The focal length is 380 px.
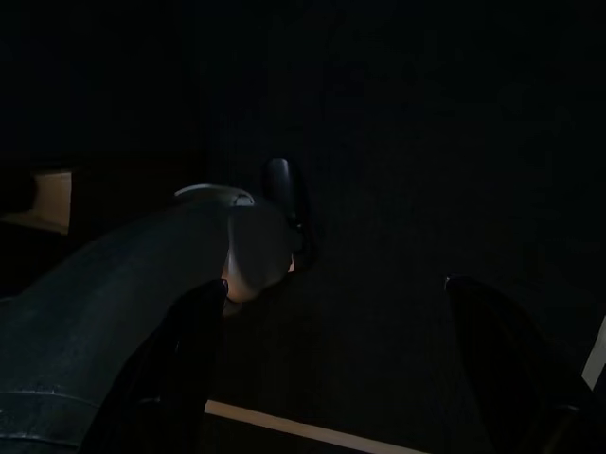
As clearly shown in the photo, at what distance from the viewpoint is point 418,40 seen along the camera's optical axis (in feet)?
1.85

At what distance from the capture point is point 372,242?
625mm

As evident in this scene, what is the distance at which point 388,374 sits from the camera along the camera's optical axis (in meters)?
0.66

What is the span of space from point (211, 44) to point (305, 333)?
1.639ft

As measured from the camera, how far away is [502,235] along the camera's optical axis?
2.037 ft

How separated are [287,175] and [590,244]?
50.1 centimetres

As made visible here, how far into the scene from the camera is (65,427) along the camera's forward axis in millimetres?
112

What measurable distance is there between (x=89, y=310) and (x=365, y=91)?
20.92 inches

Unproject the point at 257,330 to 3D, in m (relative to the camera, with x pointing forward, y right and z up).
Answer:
(0.680, -0.080, -0.193)

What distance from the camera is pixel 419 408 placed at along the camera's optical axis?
668mm

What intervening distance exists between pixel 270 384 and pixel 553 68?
2.267 feet

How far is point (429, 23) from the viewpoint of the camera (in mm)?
560

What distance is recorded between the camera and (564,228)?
2.003 ft

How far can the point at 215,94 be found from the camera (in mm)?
601

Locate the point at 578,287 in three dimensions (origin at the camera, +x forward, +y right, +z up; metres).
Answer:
(0.623, 0.453, -0.107)

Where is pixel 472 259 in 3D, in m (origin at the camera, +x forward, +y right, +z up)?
(0.630, 0.283, -0.062)

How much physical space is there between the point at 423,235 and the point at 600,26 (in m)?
0.39

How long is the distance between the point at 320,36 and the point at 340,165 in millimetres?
194
